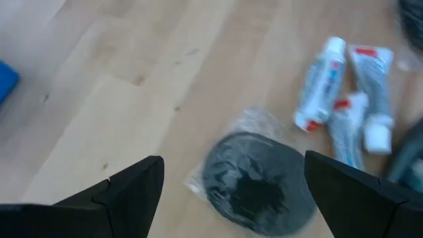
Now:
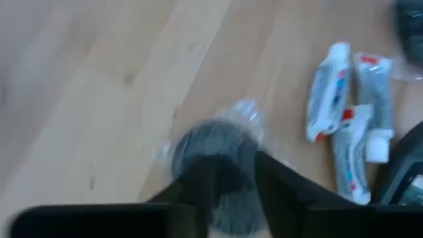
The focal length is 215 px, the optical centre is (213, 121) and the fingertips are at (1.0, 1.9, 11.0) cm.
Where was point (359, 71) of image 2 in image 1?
[355, 63]
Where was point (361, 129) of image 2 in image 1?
[357, 117]
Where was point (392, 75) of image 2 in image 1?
[399, 67]
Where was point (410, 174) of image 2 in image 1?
[412, 161]
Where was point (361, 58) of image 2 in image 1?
[356, 51]
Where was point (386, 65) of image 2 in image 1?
[385, 56]
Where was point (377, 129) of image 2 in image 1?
[375, 116]
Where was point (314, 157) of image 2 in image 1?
[313, 146]
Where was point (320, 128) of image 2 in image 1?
[311, 116]
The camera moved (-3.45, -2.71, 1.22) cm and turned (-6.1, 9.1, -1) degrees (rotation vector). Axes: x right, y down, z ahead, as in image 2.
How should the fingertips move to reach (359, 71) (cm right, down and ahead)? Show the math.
In image 1: (355, 63)
Lens distortion: small
With the camera's turn undone = (355, 63) rotated by (6.1, -9.1, 1) degrees = (315, 46)
Shift in x = 315 - 359 = -44 px
Pixels from centre = 315 - 213 = 102 px
Depth = (focal length * move right - pixels from centre * move ahead) / shift = (215 * (-3.45) - 102 * 1.22) / (-44) = (-741.75 - 124.44) / (-44) = -866.19 / (-44) = 19.7 cm
Right of the camera ~ 13.6 cm
Down from the camera ~ -4.6 cm
Offset = (right, down, depth) - fingertips = (13.6, -4.6, 19.7) - (1.0, 1.9, 11.0) = (12.6, -6.5, 8.7) cm
If I closed now, would that point be between the fingertips? no
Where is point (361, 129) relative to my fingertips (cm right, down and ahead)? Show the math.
In image 1: (357, 117)
Lens distortion: small
With the camera's turn undone = (357, 117) rotated by (6.1, -9.1, 1) degrees = (313, 97)
Shift in x = 313 - 361 = -48 px
Pixels from centre = 313 - 213 = 100 px
Depth = (focal length * move right - pixels from centre * move ahead) / shift = (215 * (-3.45) - 100 * 1.22) / (-48) = (-741.75 - 122) / (-48) = -863.75 / (-48) = 18.0 cm
Right of the camera = (x - centre x) * depth / focal length = (361 - 213) * 18.0 / 215 = 12.4 cm
Down from the camera = (y - centre y) * depth / focal length = (129 - 121) * 18.0 / 215 = 0.7 cm
Offset = (right, down, depth) - fingertips = (12.4, 0.7, 18.0) - (1.0, 1.9, 11.0) = (11.4, -1.2, 7.0) cm
If I closed now, would that point be between the fingertips? no
